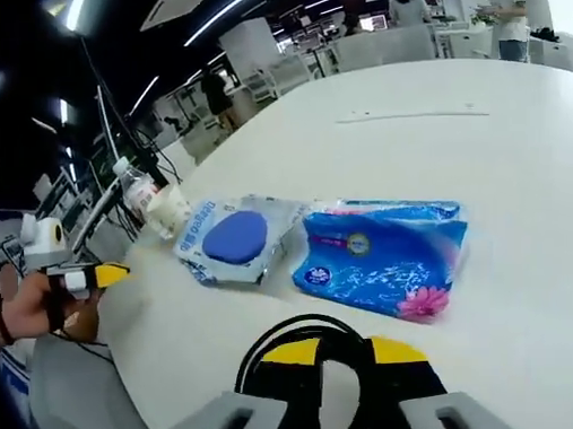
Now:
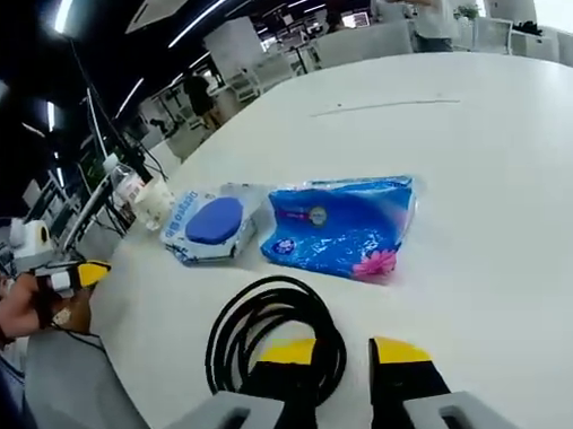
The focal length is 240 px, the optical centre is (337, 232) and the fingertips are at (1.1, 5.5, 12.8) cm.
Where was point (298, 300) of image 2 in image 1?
[335, 338]
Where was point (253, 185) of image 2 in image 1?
[279, 200]
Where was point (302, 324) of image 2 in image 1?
[340, 364]
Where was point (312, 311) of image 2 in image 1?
[351, 350]
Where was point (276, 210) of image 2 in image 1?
[310, 235]
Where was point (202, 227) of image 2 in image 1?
[222, 243]
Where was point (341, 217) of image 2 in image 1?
[385, 247]
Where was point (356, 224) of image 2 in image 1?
[401, 256]
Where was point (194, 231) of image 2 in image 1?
[213, 248]
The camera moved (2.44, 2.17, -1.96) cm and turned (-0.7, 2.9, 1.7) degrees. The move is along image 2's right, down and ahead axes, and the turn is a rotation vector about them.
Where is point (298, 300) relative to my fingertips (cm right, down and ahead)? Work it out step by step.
Match in image 1: (335, 338)
Lens distortion: too large to triangulate
Depth ≈ 16.9 cm
Right of the camera ≈ -2.8 cm
Down from the camera ≈ 5.0 cm
From the fingertips = (right, down, depth) - fingertips = (-2.8, 5.0, 16.9) - (1.1, 5.5, 12.8) = (-3.9, -0.5, 4.1) cm
If I closed now, would that point be between the fingertips? no
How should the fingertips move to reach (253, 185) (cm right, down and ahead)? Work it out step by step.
Match in image 1: (279, 200)
Lens distortion: too large to triangulate
Depth ≈ 29.8 cm
Right of the camera ≈ -11.1 cm
Down from the camera ≈ -6.2 cm
From the fingertips = (right, down, depth) - fingertips = (-11.1, -6.2, 29.8) - (1.1, 5.5, 12.8) = (-12.2, -11.7, 17.0) cm
If I closed now, would that point be between the fingertips? no
